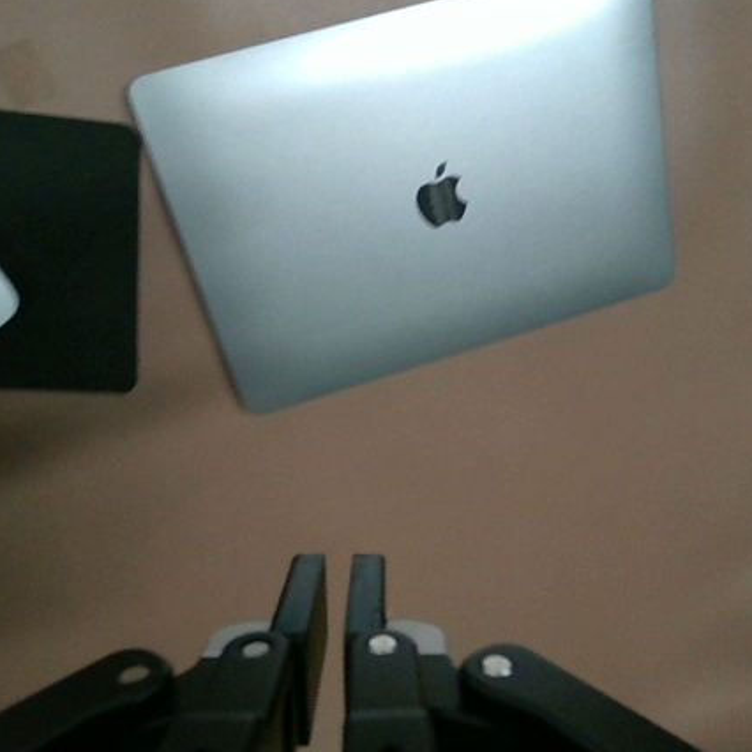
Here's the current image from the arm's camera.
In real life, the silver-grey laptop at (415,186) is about 0.302 m long.
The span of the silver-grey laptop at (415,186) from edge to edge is 0.209 m.
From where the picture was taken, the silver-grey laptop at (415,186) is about 0.410 m away.
